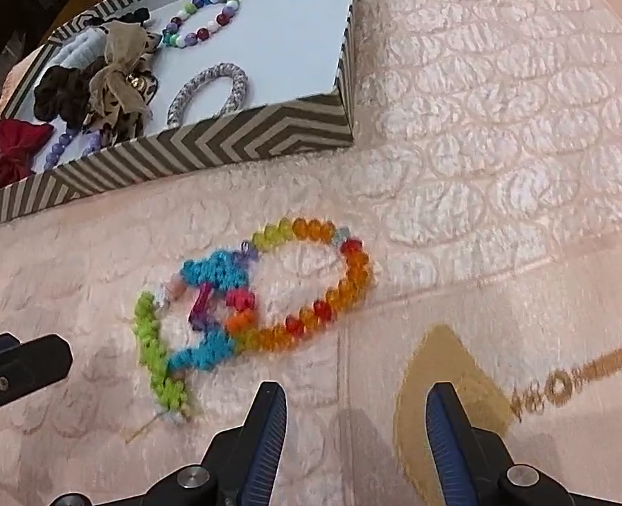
distance from camera to the point at x=219, y=285 (cm): 18.2
the green coil at x=155, y=349 camera range (cm): 17.3
d(the green coil at x=155, y=349, the blue coil at x=213, y=272) (cm): 4.2
lens-to-blue coil at x=213, y=272 distance (cm): 18.3
the point at x=100, y=23 z-depth (cm): 32.3
distance from the point at x=219, y=285 to the striped tray at x=179, y=161 (cm): 7.7
